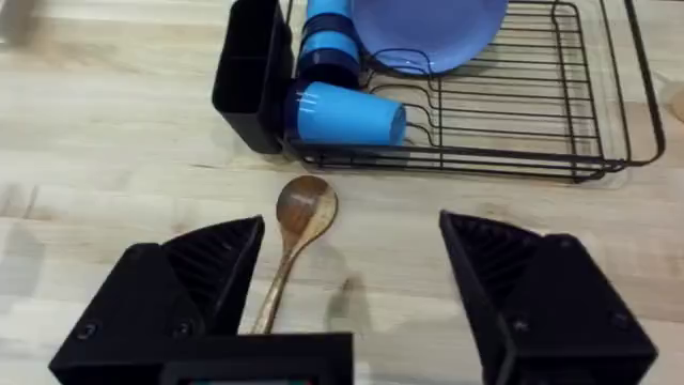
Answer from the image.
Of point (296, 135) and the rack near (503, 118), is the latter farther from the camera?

yes

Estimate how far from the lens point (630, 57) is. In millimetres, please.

532 mm

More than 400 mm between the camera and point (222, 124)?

yes

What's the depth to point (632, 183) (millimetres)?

467 mm

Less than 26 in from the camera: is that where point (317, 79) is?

yes

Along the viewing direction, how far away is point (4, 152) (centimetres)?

52.8 cm

